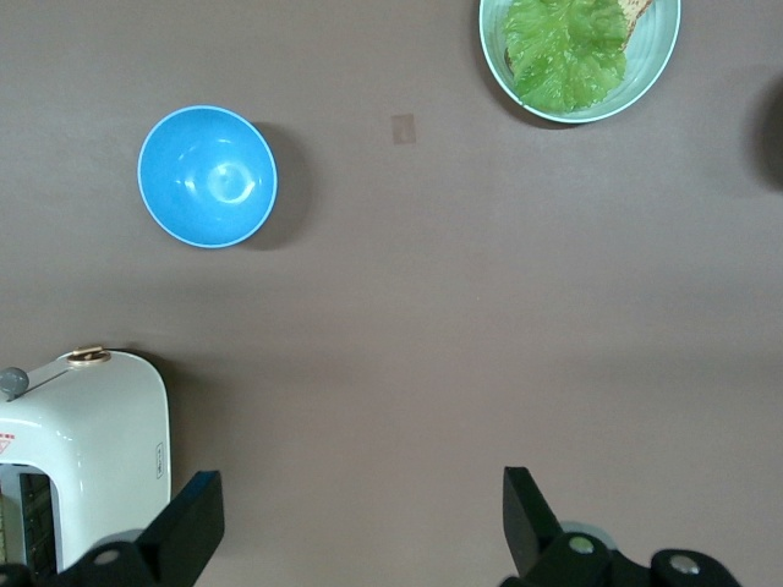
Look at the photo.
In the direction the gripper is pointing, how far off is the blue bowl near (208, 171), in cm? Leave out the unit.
34.7
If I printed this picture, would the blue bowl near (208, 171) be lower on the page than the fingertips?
no
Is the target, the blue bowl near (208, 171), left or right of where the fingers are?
left
